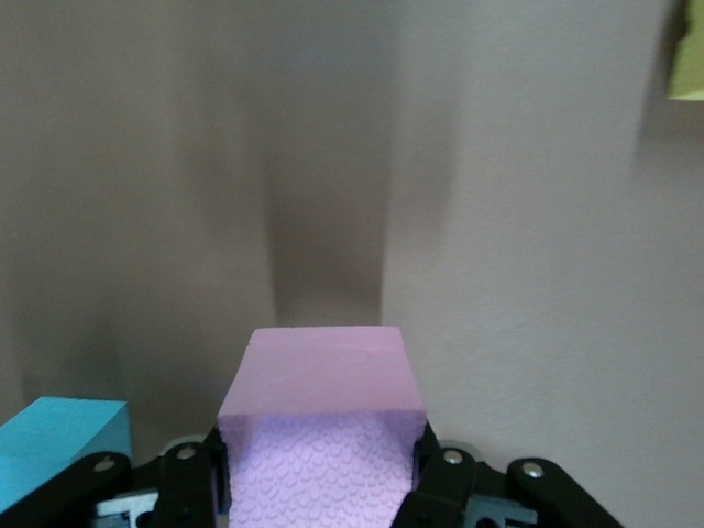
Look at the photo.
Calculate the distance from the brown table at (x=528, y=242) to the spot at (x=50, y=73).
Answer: Straight line: 279mm.
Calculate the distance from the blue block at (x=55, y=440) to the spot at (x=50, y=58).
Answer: Straight line: 216mm.
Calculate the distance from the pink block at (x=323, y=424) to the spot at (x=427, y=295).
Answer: Straight line: 131mm.
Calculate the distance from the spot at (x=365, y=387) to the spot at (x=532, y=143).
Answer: Straight line: 153mm.
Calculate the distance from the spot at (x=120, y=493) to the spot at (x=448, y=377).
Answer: Straight line: 182mm.
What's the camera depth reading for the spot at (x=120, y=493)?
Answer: About 105mm from the camera.
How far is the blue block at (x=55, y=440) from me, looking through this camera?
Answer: That's 244mm.
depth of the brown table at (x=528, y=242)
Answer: Roughly 223mm from the viewpoint.
